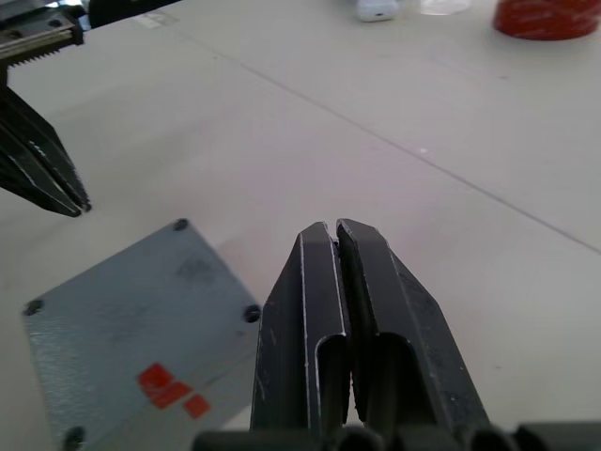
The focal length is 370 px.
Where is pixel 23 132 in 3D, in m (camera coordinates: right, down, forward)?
(-0.123, -0.040, 0.159)

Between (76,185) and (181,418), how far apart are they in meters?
0.118

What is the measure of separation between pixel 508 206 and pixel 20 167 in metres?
0.263

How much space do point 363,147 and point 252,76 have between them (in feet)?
0.614

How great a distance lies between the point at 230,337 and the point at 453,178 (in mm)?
191

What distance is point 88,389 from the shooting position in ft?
0.409

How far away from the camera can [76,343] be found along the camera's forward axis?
0.138m

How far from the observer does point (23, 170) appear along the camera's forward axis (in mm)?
157

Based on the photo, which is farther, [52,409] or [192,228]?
[192,228]

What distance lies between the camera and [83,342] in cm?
13.8

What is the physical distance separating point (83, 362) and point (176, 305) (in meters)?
0.037

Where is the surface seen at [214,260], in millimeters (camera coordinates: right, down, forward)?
(-38, 17, 161)

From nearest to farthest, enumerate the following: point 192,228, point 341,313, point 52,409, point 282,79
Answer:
point 341,313 → point 52,409 → point 192,228 → point 282,79

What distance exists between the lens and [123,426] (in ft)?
0.383

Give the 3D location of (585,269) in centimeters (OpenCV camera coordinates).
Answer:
(15.1, 2.5, 19.2)

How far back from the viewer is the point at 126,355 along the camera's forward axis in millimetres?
132

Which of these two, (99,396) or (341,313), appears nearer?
(341,313)

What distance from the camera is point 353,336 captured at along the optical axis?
6.4cm

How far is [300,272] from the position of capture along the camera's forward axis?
0.071 meters

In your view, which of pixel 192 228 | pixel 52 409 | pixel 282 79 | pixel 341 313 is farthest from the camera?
pixel 282 79

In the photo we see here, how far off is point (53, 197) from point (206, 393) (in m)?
0.114

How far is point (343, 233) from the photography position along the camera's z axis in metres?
0.085

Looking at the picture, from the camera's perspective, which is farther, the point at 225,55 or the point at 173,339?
the point at 225,55
